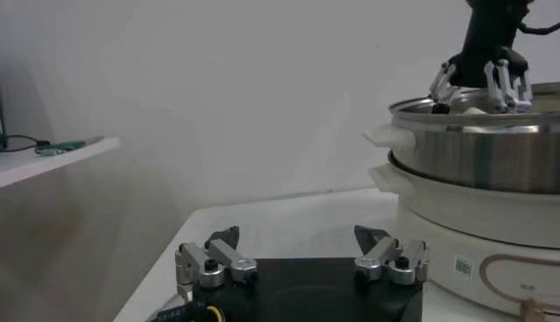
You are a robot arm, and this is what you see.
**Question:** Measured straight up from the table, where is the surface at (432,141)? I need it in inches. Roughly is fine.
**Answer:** 8

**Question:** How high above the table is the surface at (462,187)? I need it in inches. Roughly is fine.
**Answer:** 6

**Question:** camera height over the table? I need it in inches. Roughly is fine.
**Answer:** 11

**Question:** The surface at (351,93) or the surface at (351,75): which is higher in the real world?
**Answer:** surface at (351,75)

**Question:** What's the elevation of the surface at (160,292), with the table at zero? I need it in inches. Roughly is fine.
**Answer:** 0

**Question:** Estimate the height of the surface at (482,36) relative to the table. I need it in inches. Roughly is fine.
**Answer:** 12

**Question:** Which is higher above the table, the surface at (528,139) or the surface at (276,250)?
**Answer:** surface at (528,139)

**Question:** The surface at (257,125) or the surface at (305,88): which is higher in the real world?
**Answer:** surface at (305,88)

